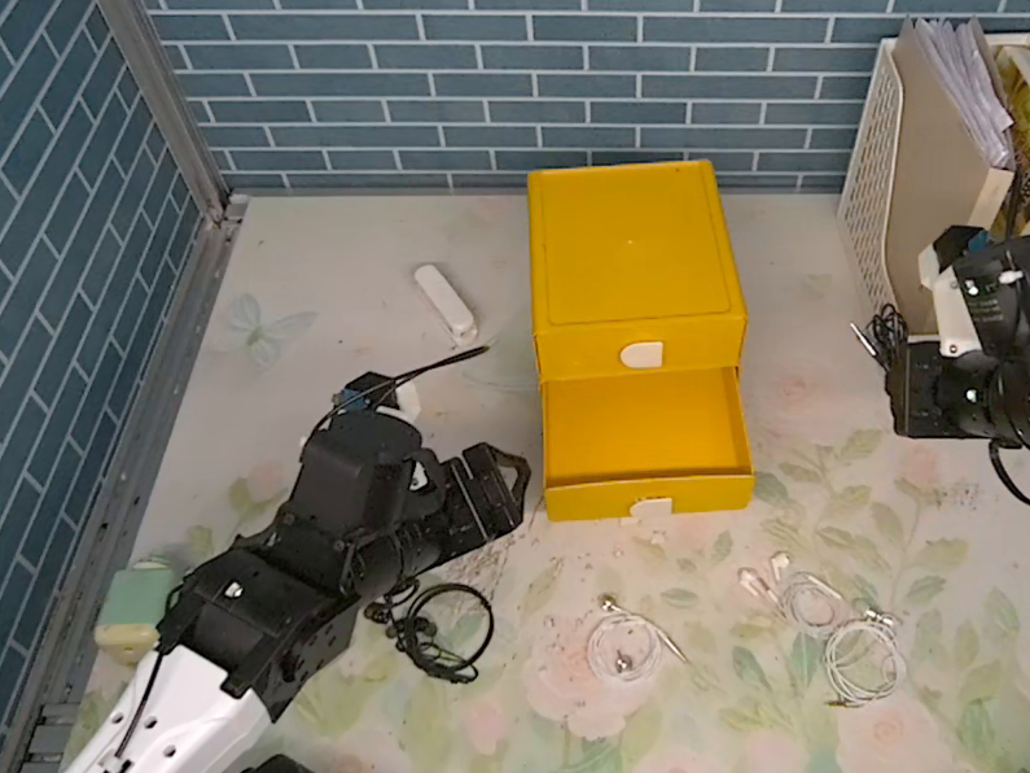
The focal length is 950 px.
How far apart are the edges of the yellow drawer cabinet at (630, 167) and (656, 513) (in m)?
0.332
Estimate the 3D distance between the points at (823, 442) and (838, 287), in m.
0.227
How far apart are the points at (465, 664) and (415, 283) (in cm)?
43.5
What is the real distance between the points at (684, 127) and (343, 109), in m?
0.423
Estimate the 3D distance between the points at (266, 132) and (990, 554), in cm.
97.2
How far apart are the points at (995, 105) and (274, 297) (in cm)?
82.0
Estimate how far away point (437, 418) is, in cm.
103.0
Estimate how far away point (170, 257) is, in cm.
117.4
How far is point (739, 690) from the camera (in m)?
0.848
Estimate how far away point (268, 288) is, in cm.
114.0
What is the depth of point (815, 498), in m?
0.965
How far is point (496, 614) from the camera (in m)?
0.889
